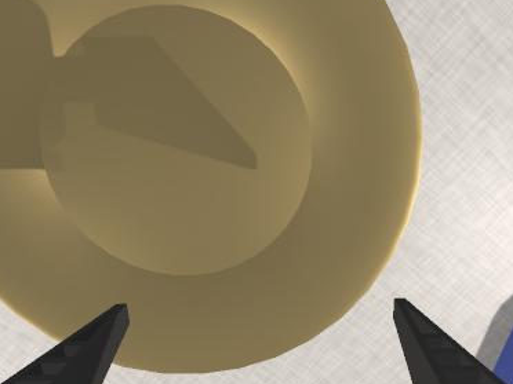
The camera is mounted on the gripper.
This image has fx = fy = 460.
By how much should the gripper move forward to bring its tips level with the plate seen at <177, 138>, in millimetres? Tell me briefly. 76 millimetres.
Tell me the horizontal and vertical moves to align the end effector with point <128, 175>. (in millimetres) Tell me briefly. Approximately 60 millimetres to the left and 18 millimetres up.
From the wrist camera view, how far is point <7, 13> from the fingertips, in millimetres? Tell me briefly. It measures 145 millimetres.
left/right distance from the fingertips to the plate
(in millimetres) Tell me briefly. 38 millimetres to the left, approximately.
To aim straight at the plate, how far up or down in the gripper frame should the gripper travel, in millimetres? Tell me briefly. 34 millimetres up in the tool frame.
